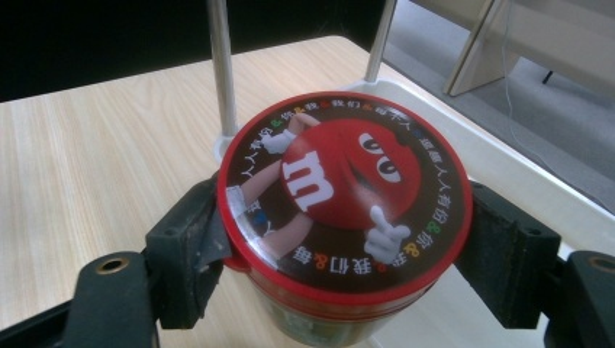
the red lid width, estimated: 63 mm
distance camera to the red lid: 78 mm
